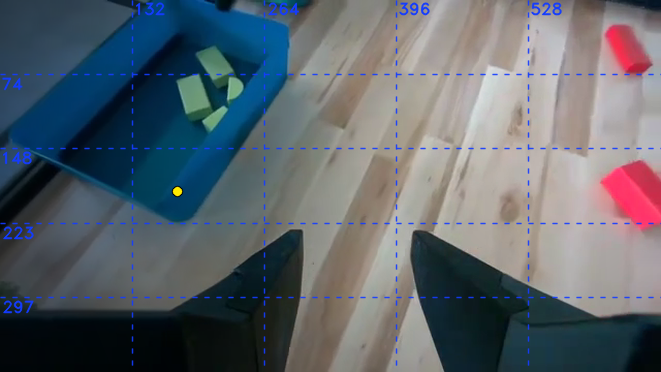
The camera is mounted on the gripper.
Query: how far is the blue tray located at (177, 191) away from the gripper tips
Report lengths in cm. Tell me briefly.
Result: The straight-line distance between the gripper tips and the blue tray located at (177, 191) is 24.1cm.
